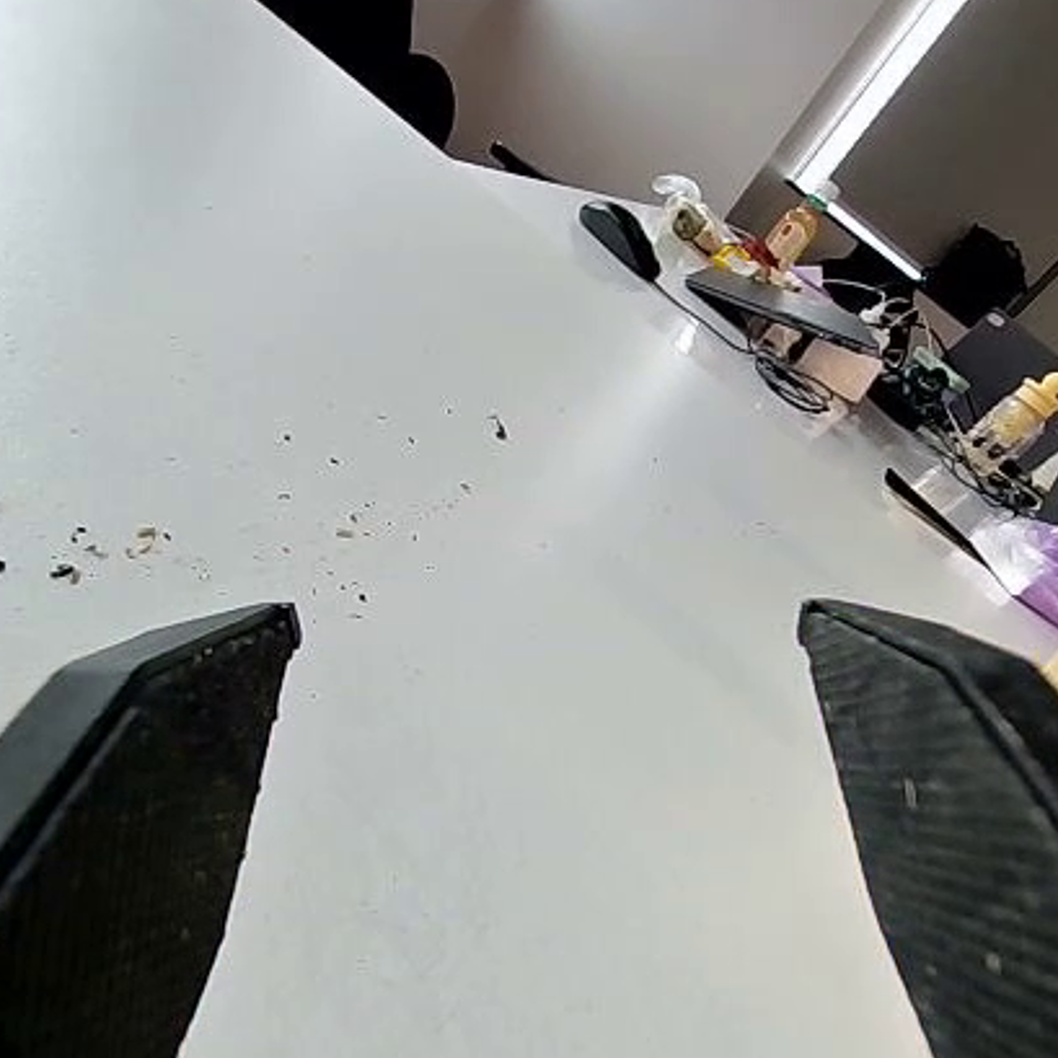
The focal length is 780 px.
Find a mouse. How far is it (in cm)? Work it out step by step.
Pixel: (609, 221)
Edges: (589, 203), (661, 269)
Apparent size = sqrt((661 - 589)**2 + (269 - 203)**2) = 98 px
Actual size ~ 9.6 cm
Distance = focal length * actual size / apparent size = 780 * 9.6 / 98 = 76.4 cm
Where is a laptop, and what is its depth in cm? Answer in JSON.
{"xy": [728, 293], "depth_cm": 91.2}
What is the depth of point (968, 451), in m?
1.290
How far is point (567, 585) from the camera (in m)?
0.246
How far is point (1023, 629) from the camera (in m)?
0.590
